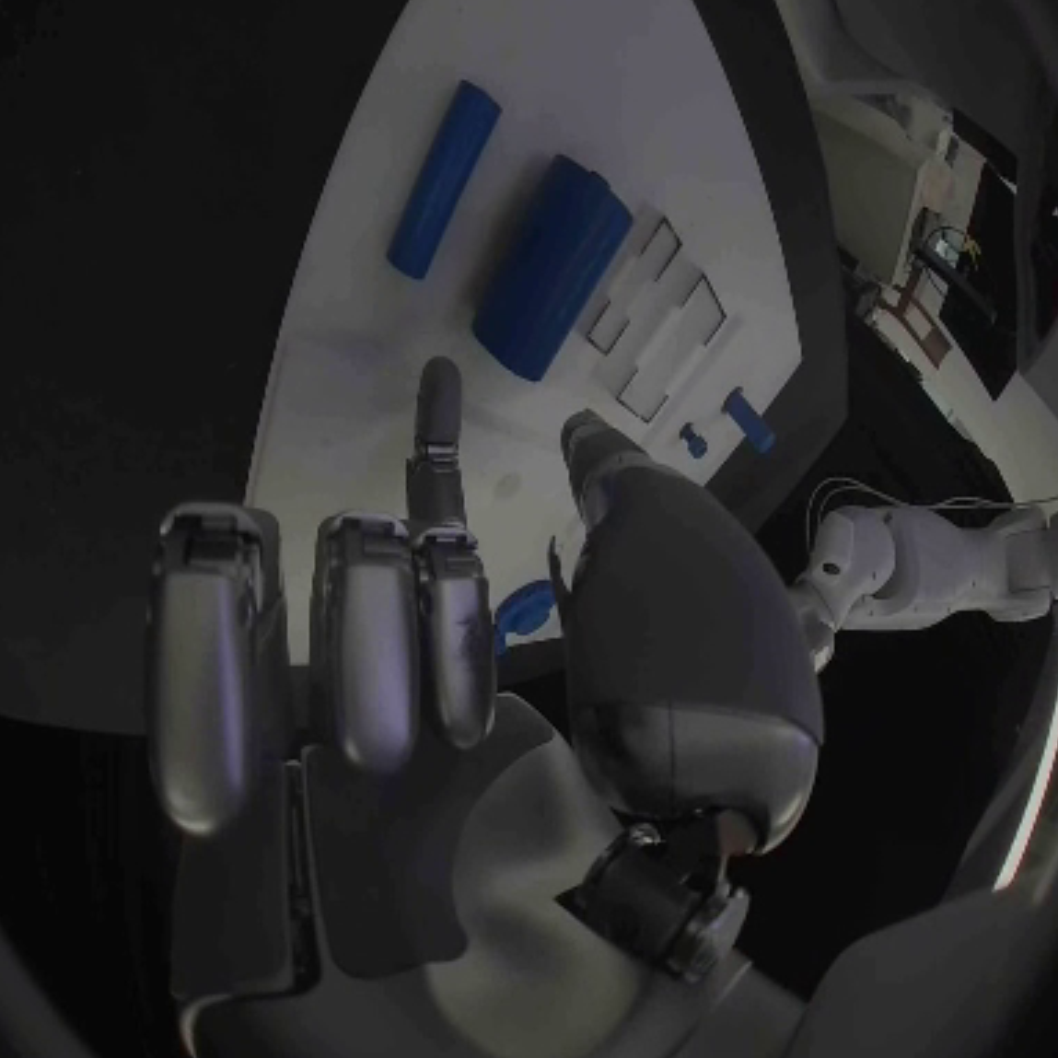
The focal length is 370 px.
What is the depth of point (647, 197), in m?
0.134
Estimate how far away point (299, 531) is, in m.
0.165
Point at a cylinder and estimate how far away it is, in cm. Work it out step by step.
Pixel: (553, 258)
Edges: (496, 357), (601, 178)
Apparent size = sqrt((601 - 496)^2 + (357 - 178)^2) = 208 px
Actual size ≈ 5.9 cm
Distance = focal length * actual size / apparent size = 370 * 5.9 / 208 = 10.5 cm
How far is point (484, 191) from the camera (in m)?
0.113
